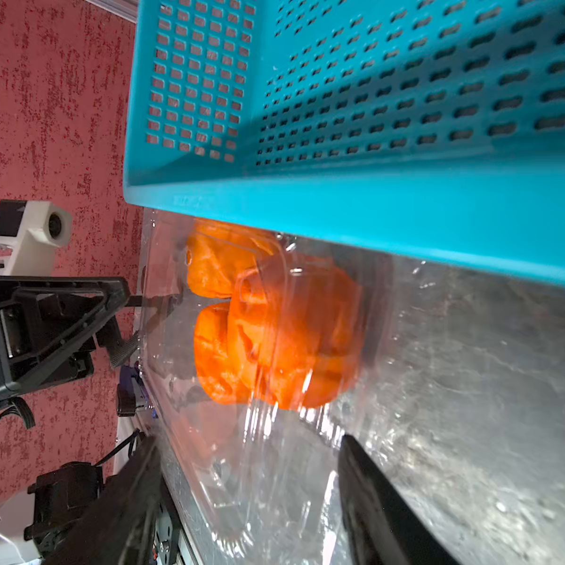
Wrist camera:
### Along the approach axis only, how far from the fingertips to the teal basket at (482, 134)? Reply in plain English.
In the gripper's forward direction, the gap from the tips to the teal basket at (482, 134) measures 8.3 centimetres.

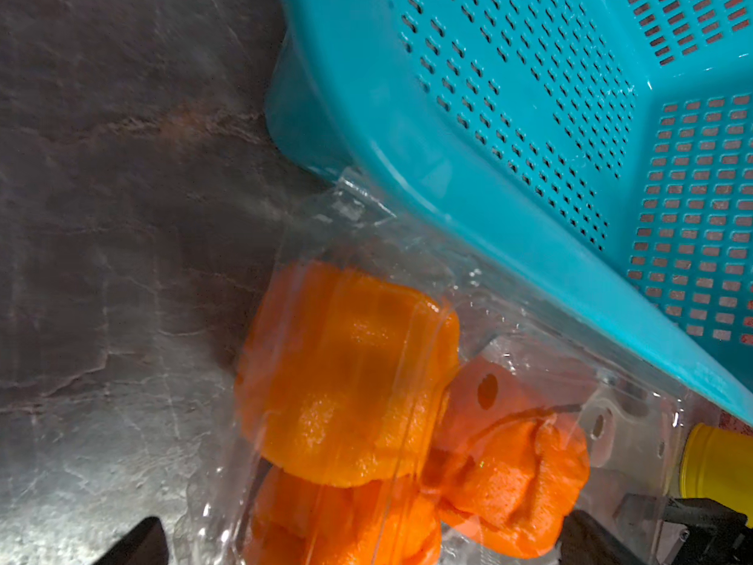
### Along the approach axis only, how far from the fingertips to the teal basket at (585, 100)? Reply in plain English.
In the gripper's forward direction, the gap from the tips to the teal basket at (585, 100) measures 23.6 centimetres.

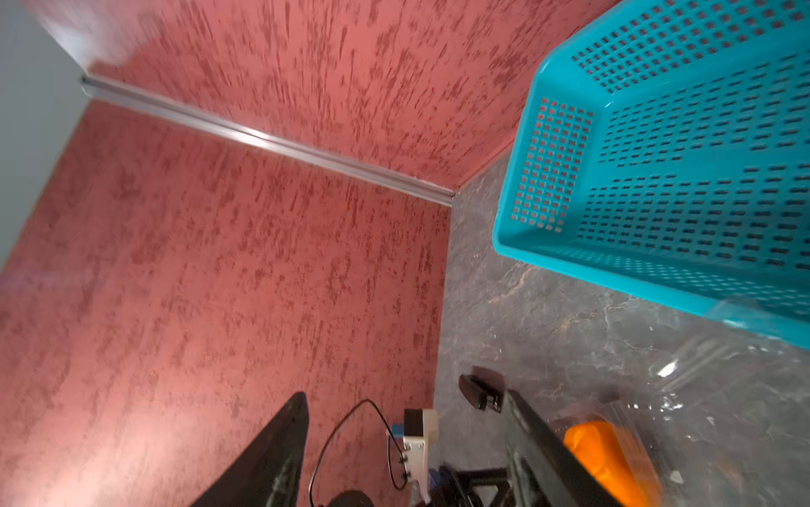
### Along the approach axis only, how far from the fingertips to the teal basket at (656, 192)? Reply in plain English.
In the gripper's forward direction, the gap from the tips to the teal basket at (656, 192) measures 24.6 centimetres.

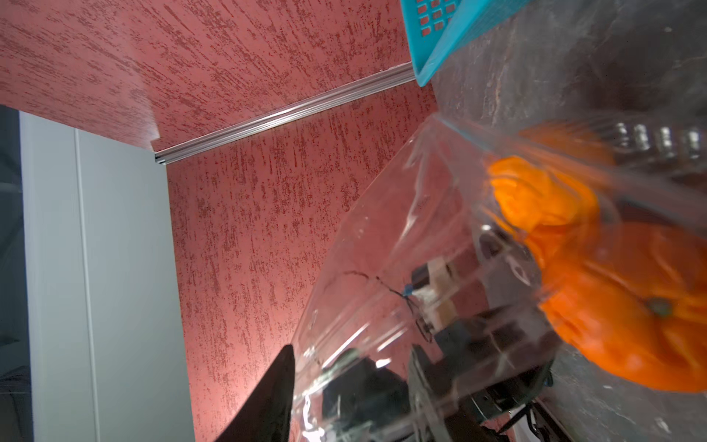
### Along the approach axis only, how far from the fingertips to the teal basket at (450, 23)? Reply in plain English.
In the gripper's forward direction, the gap from the tips to the teal basket at (450, 23) measures 12.6 centimetres.

